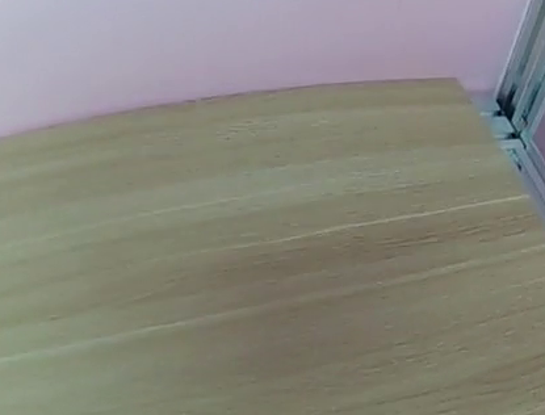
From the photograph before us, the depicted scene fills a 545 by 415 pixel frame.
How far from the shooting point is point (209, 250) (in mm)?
346

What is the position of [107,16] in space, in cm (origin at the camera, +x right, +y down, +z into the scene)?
(-11.8, -13.9, 36.6)

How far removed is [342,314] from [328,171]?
0.11 metres

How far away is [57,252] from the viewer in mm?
343

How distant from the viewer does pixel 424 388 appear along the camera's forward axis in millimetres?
291

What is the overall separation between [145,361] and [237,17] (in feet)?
0.82

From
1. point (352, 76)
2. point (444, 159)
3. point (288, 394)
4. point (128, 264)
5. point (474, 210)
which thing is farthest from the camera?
point (352, 76)

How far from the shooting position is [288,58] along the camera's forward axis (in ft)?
1.40

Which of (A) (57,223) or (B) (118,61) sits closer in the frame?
(A) (57,223)

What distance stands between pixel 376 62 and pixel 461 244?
17.6cm

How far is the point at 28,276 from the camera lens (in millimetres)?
330

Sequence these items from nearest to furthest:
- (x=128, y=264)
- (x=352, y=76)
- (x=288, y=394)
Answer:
(x=288, y=394) → (x=128, y=264) → (x=352, y=76)

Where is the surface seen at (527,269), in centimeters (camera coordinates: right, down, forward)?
(17.1, 3.9, 34.3)

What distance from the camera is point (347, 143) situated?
0.41 m

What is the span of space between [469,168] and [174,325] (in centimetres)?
24.4

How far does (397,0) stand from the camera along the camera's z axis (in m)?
0.40

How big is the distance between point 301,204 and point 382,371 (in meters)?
0.13

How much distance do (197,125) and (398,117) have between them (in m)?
0.16

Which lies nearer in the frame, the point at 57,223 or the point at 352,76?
the point at 57,223

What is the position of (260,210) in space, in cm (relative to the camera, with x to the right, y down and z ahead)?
(-0.8, 0.2, 36.7)

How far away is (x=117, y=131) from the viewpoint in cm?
41.3

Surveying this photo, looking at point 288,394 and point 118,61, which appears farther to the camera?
point 118,61

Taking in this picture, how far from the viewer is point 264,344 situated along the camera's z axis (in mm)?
306
